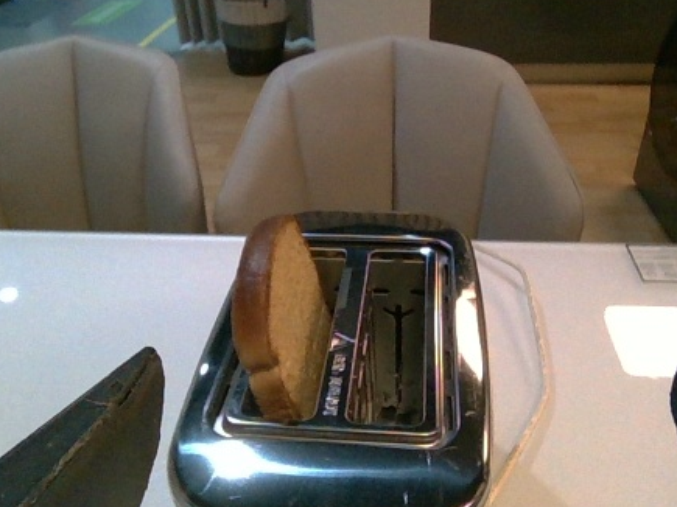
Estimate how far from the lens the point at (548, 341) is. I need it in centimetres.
That's 60.5cm.
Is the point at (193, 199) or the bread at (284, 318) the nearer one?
That would be the bread at (284, 318).
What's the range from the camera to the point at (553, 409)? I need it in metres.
0.534m.
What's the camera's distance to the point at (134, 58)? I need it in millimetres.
About 917mm from the camera.
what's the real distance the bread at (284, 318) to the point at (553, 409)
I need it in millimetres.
I'd say 320mm.
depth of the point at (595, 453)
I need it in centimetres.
Somewhere near 49.7cm.
